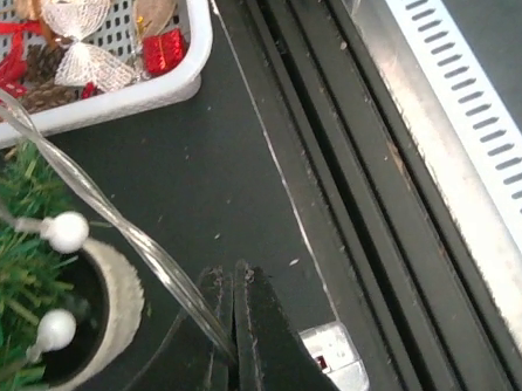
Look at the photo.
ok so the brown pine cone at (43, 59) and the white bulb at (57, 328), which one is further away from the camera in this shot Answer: the brown pine cone
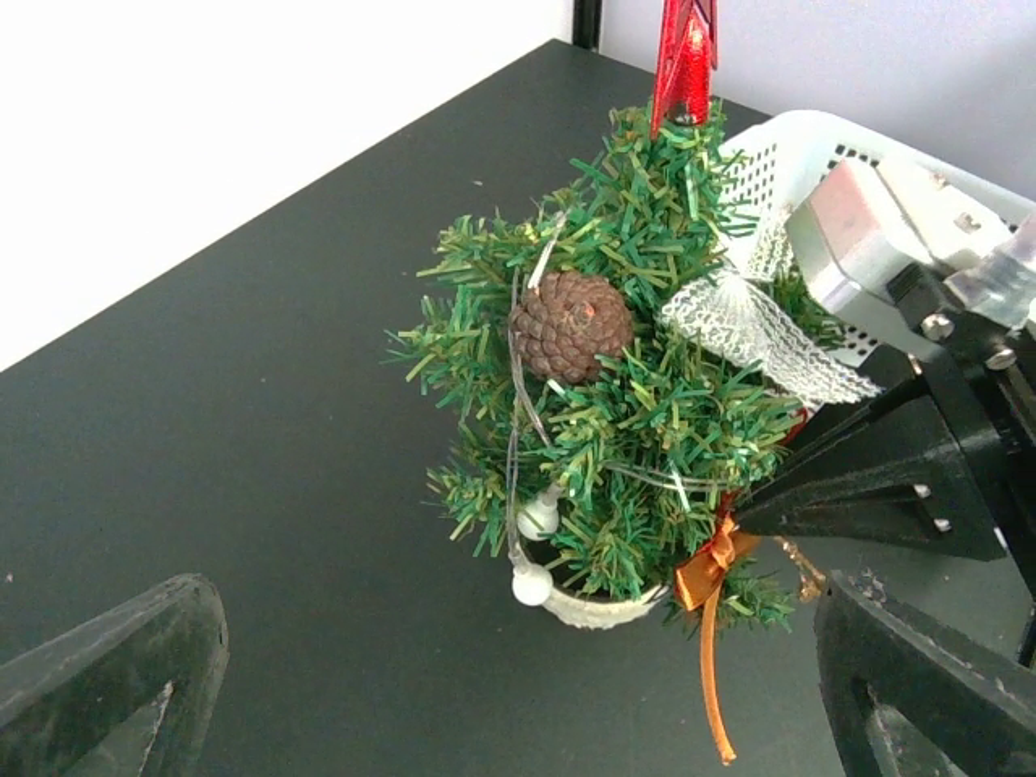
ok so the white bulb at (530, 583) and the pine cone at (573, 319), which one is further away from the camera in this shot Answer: the white bulb
